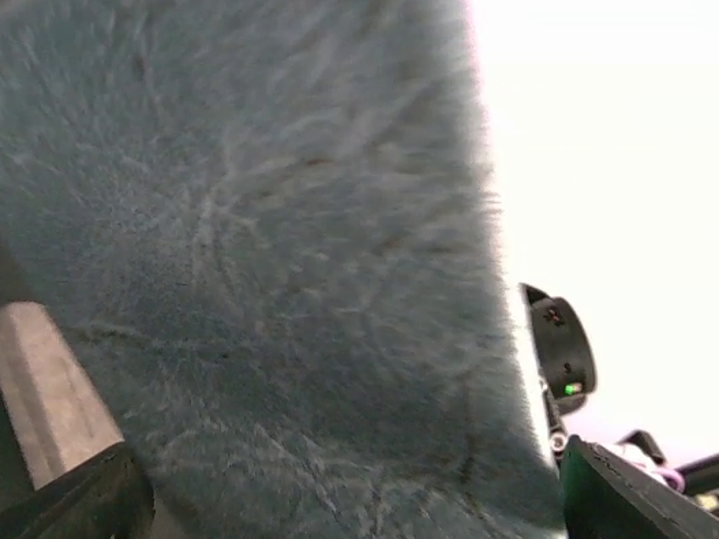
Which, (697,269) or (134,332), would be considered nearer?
(134,332)

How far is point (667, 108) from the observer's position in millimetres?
628

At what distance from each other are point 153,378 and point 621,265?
2.276ft

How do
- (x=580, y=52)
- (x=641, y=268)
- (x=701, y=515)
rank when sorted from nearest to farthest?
(x=701, y=515) → (x=580, y=52) → (x=641, y=268)

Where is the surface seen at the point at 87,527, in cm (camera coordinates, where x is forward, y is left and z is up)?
(7.4, 3.9, -3.7)

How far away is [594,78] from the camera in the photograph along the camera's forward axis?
24.93 inches

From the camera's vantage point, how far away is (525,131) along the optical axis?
2.155 feet

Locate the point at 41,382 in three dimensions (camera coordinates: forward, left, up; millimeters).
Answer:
(383, 232, -82)

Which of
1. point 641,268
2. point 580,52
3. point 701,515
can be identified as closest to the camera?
point 701,515

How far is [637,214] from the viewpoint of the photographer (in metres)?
0.66

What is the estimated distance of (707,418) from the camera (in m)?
0.71

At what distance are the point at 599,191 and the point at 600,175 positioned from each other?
2.0cm

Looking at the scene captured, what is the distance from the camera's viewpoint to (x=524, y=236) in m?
0.69

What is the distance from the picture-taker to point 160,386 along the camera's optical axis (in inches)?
3.44

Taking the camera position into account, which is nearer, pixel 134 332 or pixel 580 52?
pixel 134 332

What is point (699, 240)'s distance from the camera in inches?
25.87

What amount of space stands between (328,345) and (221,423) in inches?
1.00

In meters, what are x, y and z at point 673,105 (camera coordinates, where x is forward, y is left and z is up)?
(0.627, -0.364, 0.190)

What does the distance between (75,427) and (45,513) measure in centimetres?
37.8

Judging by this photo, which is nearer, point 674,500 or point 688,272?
point 674,500

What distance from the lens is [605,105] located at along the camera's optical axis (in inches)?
25.11
